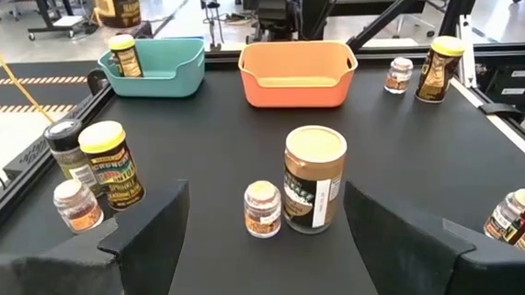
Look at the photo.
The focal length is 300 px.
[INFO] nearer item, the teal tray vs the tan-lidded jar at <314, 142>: The tan-lidded jar.
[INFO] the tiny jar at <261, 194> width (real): 3.9 centimetres.
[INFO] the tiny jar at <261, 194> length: 6.6 centimetres.
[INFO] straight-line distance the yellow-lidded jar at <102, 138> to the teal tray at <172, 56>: 40.9 centimetres.
